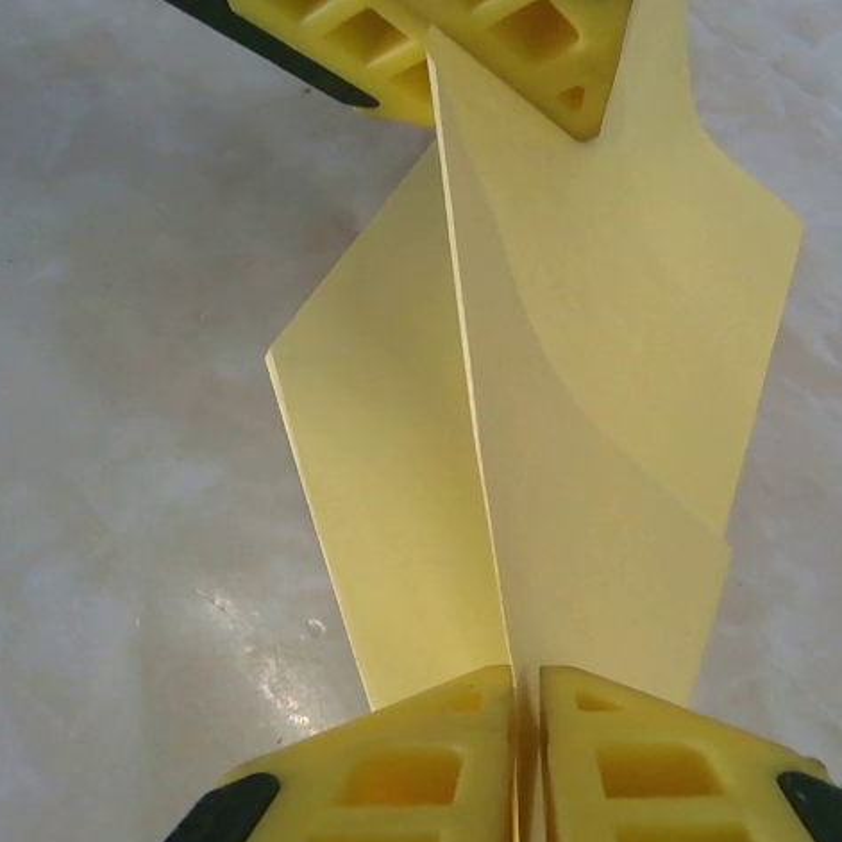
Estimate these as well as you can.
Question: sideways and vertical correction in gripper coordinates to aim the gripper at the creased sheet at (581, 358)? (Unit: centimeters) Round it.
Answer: right by 1 centimeter and up by 3 centimeters

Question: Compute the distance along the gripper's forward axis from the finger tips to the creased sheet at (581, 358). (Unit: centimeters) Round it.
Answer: about 5 centimeters

